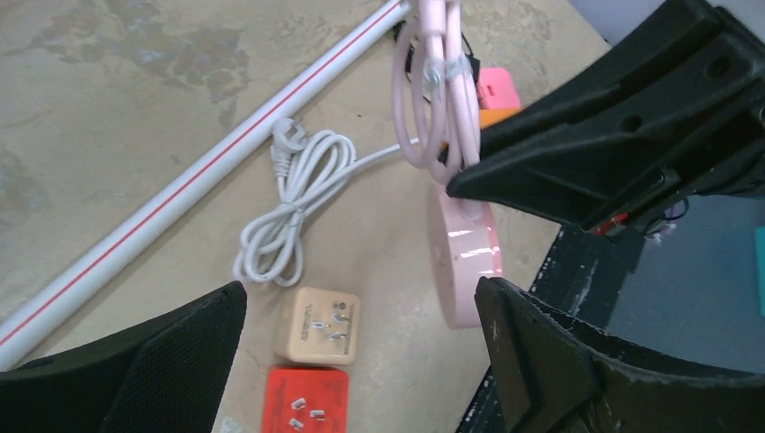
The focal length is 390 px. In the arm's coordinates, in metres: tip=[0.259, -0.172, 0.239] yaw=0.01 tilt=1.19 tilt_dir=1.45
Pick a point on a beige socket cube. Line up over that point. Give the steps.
Beige socket cube: pixel (317, 327)
Going straight down, the gripper lands at: (305, 316)
Error right in the picture ≈ 0.010 m
Error up in the picture ≈ -0.008 m
Picture right, in the arm's axes = (cos(yaw), sin(yaw)) = (cos(0.01), sin(0.01)) = (1.000, 0.010)
Picture up, in the arm's axes = (-sin(yaw), cos(yaw)) = (-0.010, 1.000)
Move = error right × picture right + error up × picture up = 0.010 × (1.000, 0.010) + (-0.008) × (-0.010, 1.000) = (0.010, -0.008) m
New position = tip + move = (0.259, -0.172) + (0.010, -0.008) = (0.269, -0.180) m
Distance to move = √(0.010² + (-0.008)²) = 0.013 m
Lined up already (within 0.02 m)? 0.013 < 0.02, so yes
